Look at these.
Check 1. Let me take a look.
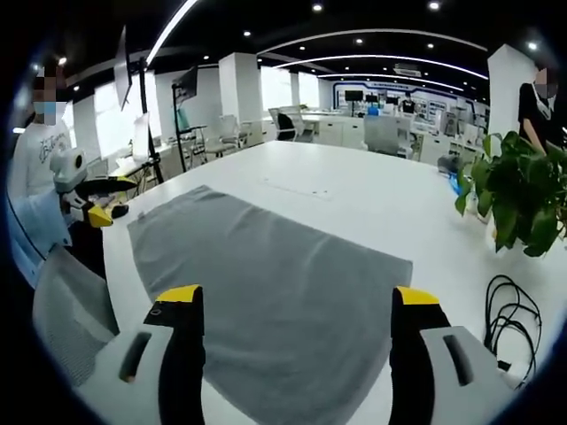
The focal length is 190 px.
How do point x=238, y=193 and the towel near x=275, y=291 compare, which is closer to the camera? the towel near x=275, y=291
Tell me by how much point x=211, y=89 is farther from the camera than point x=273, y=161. 313.3 centimetres
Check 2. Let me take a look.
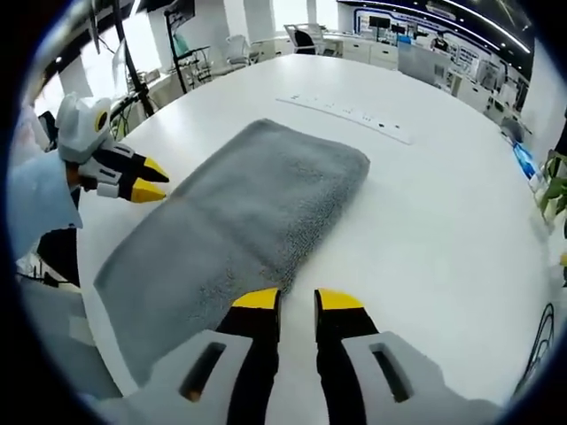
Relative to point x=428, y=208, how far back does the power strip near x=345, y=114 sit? 12.7 centimetres
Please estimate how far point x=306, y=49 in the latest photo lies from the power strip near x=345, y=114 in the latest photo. 225.7 centimetres
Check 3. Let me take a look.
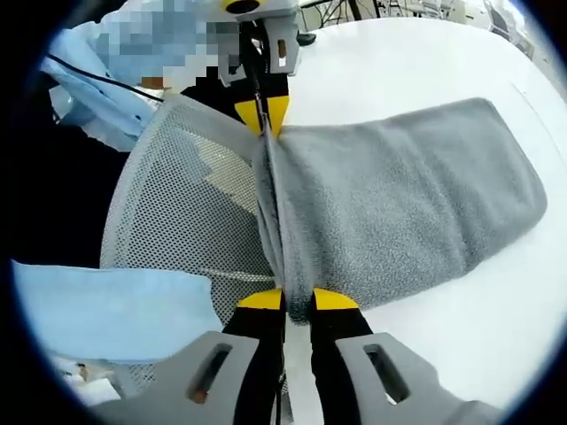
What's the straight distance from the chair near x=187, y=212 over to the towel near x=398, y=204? 21.0 centimetres
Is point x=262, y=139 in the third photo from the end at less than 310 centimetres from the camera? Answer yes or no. no
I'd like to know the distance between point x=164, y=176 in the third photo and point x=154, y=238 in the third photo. 7.4 centimetres
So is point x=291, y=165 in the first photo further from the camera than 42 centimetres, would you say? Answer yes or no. yes
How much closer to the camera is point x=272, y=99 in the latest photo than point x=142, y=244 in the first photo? 20.3 centimetres
